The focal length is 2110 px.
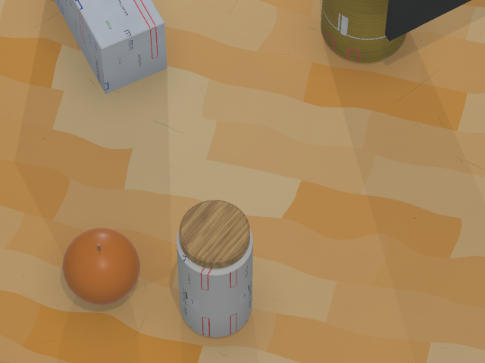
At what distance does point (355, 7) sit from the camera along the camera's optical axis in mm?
1858

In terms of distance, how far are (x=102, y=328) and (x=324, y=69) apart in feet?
1.077

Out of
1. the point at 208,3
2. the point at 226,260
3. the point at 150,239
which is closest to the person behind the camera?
the point at 226,260

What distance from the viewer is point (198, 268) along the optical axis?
5.569ft

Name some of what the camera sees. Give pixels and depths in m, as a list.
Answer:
- jar [215, 268]: 1.690 m

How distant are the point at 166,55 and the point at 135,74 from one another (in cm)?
3.3

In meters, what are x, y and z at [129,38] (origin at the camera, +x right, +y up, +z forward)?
(-0.100, 0.127, 1.865)

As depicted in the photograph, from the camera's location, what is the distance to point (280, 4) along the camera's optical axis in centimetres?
197.3

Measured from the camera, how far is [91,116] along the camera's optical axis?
6.279ft

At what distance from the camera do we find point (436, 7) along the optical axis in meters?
1.849

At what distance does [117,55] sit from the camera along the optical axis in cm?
187.8

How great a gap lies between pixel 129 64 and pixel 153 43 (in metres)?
0.031

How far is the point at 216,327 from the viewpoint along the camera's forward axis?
5.850 feet

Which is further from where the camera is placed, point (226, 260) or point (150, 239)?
point (150, 239)

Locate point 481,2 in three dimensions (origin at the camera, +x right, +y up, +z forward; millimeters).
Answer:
(224, 168, 1975)

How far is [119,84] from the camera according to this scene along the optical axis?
192.1 centimetres

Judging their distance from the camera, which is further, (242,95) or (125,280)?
(242,95)

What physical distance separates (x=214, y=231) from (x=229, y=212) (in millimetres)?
21
